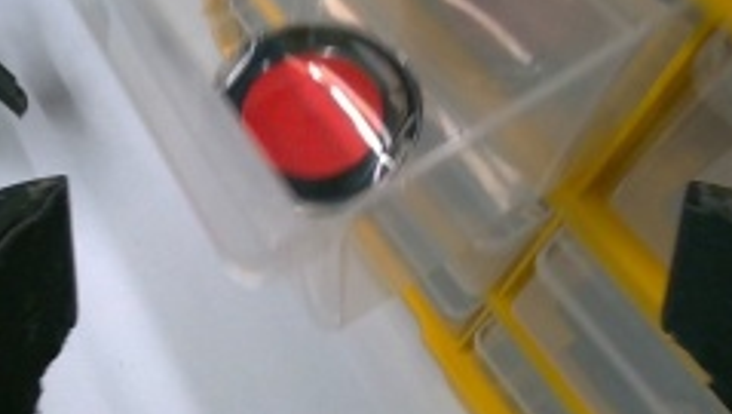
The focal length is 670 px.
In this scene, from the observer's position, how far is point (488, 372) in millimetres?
355

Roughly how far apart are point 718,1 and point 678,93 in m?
0.043

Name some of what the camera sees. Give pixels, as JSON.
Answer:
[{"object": "drawer", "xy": [160, 47]}, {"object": "disc", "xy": [316, 115]}]

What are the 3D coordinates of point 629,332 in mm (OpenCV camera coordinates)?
(77, 36, 207)

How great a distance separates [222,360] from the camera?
37.6 cm

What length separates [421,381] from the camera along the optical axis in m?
0.378

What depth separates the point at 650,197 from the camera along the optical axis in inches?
7.08

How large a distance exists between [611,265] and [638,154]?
3.6 centimetres

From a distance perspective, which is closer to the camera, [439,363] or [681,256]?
[681,256]

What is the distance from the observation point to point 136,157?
0.423 metres

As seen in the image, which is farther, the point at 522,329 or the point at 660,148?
the point at 522,329

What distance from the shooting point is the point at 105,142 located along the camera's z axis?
42.7 centimetres

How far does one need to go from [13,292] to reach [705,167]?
14.5cm

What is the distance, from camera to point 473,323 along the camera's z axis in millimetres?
311

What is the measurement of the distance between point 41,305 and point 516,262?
194mm

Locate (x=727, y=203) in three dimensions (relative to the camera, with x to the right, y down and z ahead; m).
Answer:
(0.044, -0.001, 0.086)

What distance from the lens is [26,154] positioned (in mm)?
420
